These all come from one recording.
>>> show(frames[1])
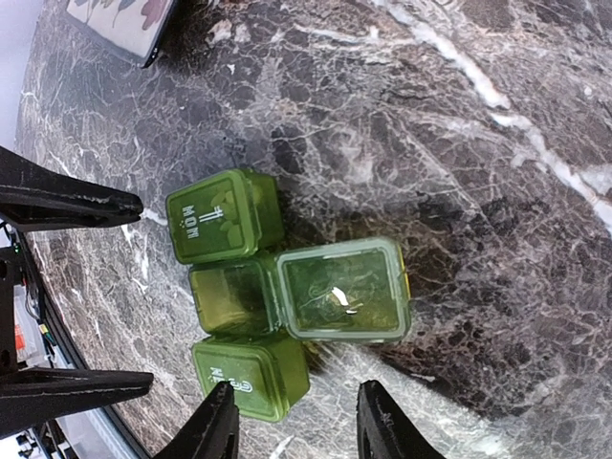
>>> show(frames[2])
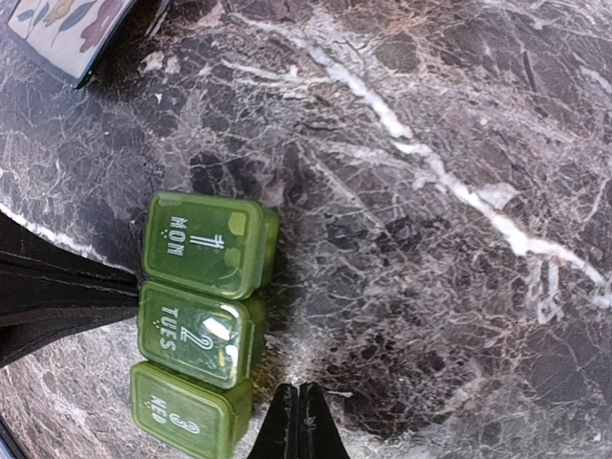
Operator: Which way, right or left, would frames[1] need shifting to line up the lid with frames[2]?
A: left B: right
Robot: A
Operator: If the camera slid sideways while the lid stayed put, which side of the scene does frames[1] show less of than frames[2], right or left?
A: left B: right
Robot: B
